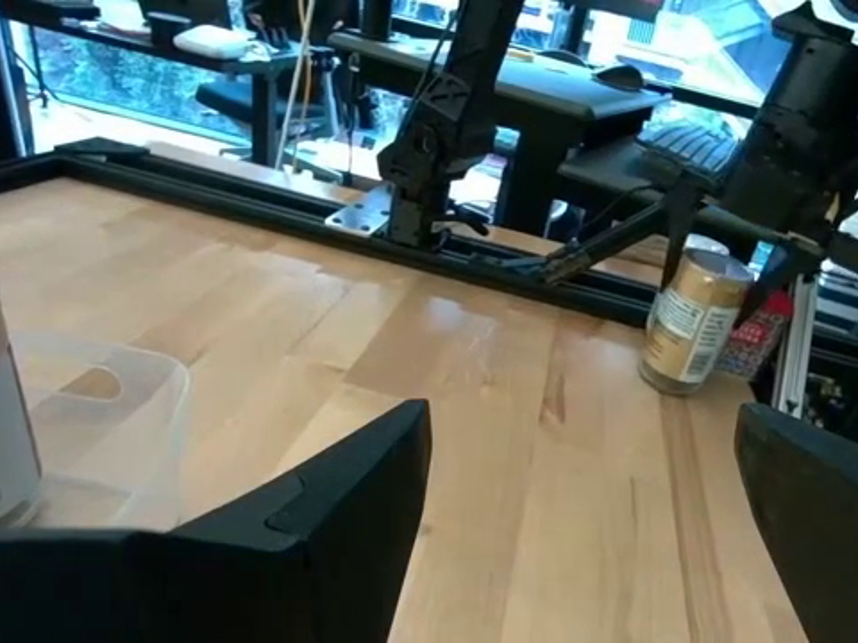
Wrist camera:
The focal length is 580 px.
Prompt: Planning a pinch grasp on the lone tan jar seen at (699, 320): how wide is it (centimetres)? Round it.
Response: 6cm

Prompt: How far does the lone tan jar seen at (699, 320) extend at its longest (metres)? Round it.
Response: 0.12m

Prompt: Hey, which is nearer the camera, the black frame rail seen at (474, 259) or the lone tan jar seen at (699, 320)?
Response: the lone tan jar

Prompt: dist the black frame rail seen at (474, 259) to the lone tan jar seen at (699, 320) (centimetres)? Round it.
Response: 23cm

